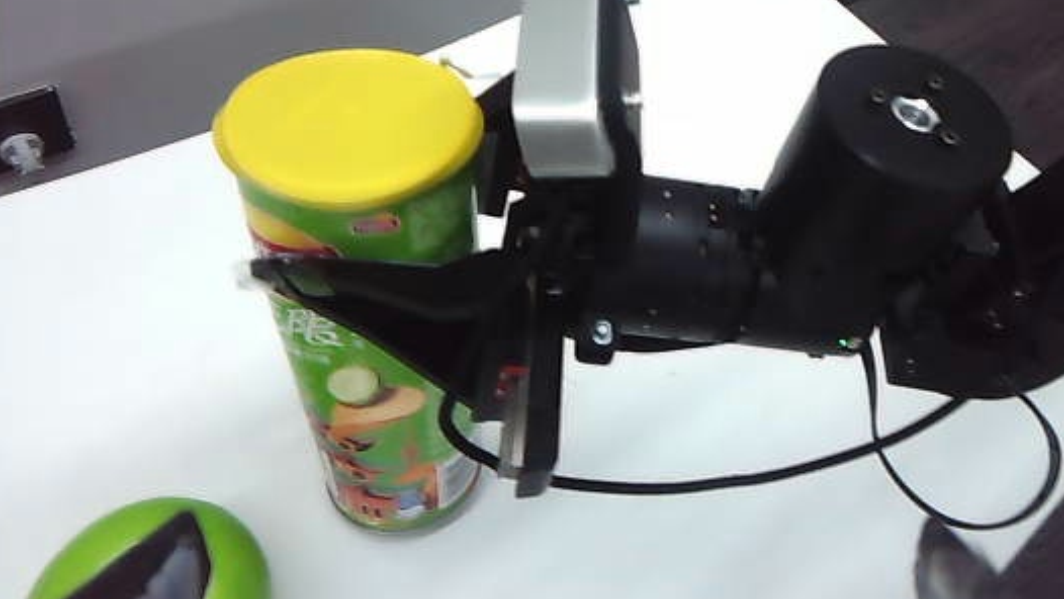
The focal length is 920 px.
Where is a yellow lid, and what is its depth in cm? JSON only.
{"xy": [332, 128], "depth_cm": 26.7}
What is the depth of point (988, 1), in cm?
192.0
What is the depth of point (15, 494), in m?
0.382
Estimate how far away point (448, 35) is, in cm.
111.9
